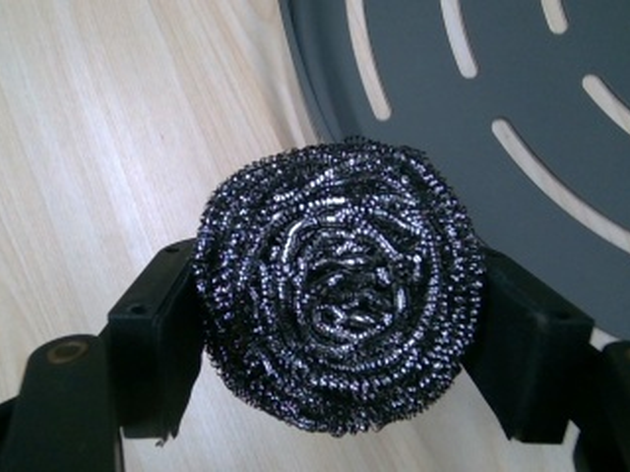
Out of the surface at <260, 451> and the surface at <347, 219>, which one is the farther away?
the surface at <260, 451>
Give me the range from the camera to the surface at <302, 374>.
~2.7 in
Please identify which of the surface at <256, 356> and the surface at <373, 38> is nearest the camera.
the surface at <256, 356>
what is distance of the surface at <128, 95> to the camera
~7.6 in
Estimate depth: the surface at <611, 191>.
~7.2 in
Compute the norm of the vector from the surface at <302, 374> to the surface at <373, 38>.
~6.5 in
